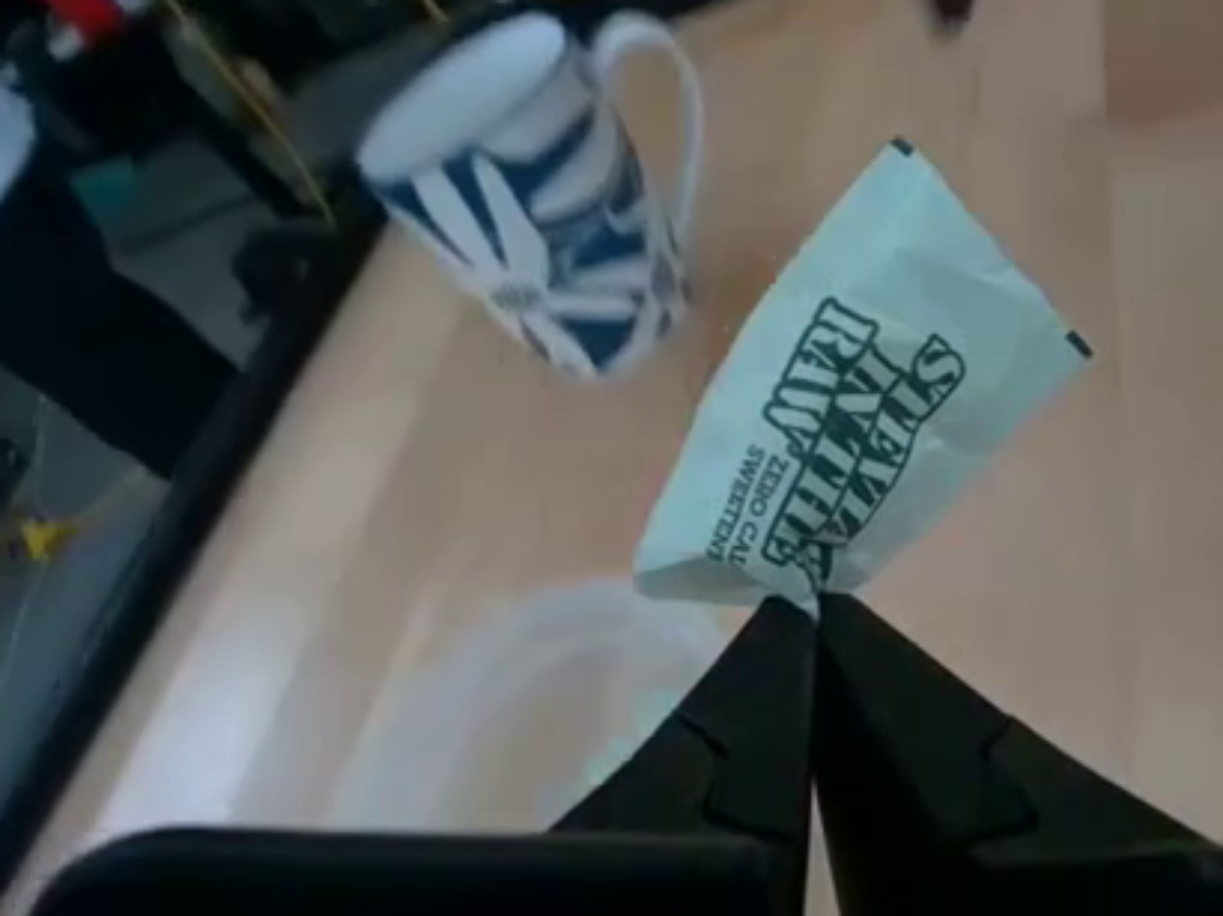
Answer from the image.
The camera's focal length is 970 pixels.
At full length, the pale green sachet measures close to 0.053 metres.
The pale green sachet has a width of 0.030 metres.
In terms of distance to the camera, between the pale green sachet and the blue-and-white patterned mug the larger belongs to the blue-and-white patterned mug.
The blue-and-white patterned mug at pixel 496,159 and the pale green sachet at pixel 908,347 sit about 0.208 metres from each other.
